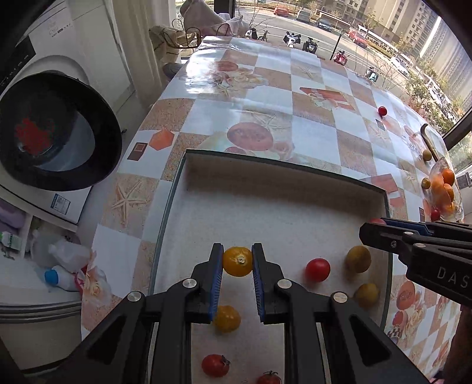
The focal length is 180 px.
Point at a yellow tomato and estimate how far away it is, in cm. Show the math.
Pixel: (236, 258)
Opposite edges: (237, 246), (237, 276)
Size in the image = 276 - 246 = 30 px
True size ≈ 1.9 cm
Distance = focal length · true size / size in the image = 180 · 1.9 / 30 = 11.4 cm
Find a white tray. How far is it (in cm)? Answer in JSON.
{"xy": [305, 214], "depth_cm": 16.6}
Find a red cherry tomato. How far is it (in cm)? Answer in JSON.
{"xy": [317, 271], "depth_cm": 13.0}
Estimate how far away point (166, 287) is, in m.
0.134
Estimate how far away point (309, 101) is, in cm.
22.9
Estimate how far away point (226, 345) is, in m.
0.120
